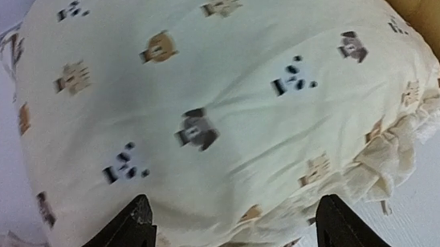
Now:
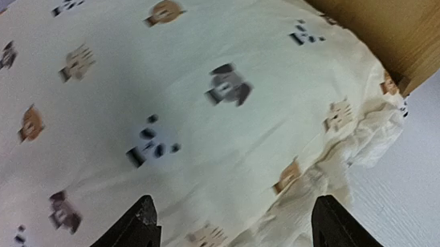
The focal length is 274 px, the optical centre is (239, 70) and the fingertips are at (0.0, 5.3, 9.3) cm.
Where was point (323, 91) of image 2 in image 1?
[407, 69]
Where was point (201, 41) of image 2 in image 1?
[333, 11]
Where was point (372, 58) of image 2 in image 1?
[435, 57]
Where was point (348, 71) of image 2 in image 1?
[422, 61]
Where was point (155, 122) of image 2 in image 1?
[300, 61]
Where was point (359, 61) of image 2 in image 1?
[428, 56]
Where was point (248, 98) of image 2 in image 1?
[365, 59]
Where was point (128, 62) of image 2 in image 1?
[275, 12]
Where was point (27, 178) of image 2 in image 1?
[154, 95]
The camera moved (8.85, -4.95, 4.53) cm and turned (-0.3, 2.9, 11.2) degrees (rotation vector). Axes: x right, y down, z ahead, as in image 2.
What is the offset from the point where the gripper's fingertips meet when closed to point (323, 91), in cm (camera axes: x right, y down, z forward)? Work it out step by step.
Match in image 1: (407, 69)
Lens distortion: too large to triangulate
Depth by eye ≈ 20.5 cm
Right of the camera ≈ 6.5 cm
Down from the camera ≈ 1.6 cm
From the fingertips = (right, down, depth) − fingertips = (6.5, 1.6, 20.5) − (0.0, 5.3, 9.3) = (6.5, -3.7, 11.2) cm
Between the fingers? no
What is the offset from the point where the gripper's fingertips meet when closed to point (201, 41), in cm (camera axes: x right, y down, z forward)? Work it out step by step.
Match in image 1: (333, 11)
Lens distortion: small
With the camera's turn undone = (333, 11) rotated by (0.3, -2.9, -11.2) degrees = (305, -5)
Disparity in x = 305 − 201 = 104 px
Pixels from centre = 305 − 239 = 66 px
Depth = (focal length × move right − pixels from centre × move ahead) ÷ disparity = (274 × 8.85 − 66 × 4.53) ÷ 104 = (2424.9 − 298.98) ÷ 104 = 2125.92 ÷ 104 = 20.4 cm
Right of the camera = (x − centre x) × depth ÷ focal length = (201 − 239) × 20.4 ÷ 274 = -2.8 cm
Down from the camera = (y − centre y) × depth ÷ focal length = (41 − 70) × 20.4 ÷ 274 = -2.2 cm
From the fingertips = (right, down, depth) − fingertips = (-2.8, -2.2, 20.4) − (0.0, 5.3, 9.3) = (-2.8, -7.5, 11.1) cm
Between the fingers? no
